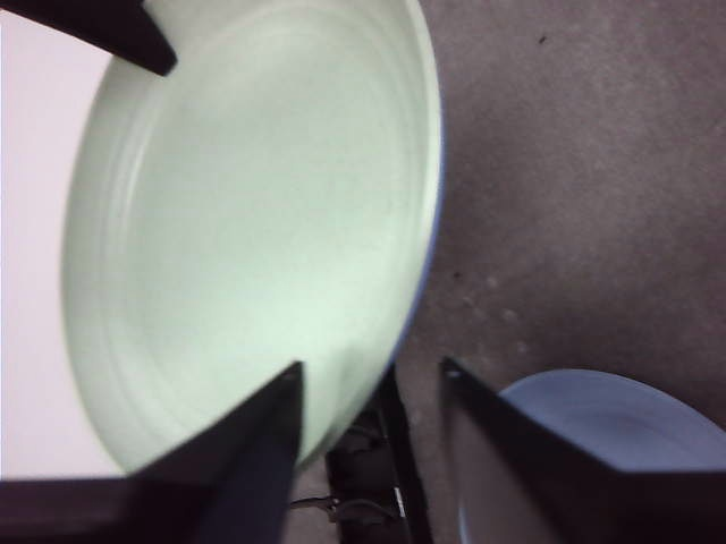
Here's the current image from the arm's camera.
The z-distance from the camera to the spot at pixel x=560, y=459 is 0.083 meters.
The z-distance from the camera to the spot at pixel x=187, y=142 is 0.214 meters.
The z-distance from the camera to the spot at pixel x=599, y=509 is 0.057 meters.
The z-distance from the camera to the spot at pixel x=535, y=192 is 0.326 meters.
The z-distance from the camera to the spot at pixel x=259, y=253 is 0.188 meters.
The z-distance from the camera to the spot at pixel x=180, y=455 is 0.085 meters.
